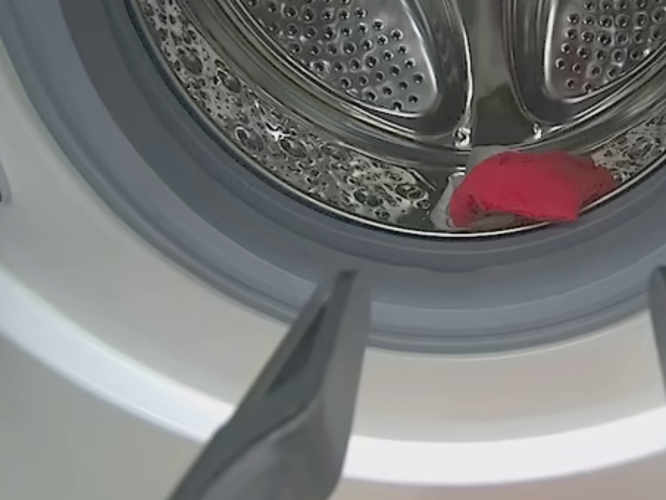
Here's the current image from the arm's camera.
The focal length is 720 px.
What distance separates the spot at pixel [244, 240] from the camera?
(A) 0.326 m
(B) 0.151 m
A

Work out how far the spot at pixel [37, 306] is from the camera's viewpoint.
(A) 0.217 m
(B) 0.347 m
B

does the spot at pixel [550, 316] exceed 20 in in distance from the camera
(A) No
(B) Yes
A

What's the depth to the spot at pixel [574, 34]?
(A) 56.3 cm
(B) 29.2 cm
A

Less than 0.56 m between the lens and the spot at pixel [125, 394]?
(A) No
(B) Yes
B

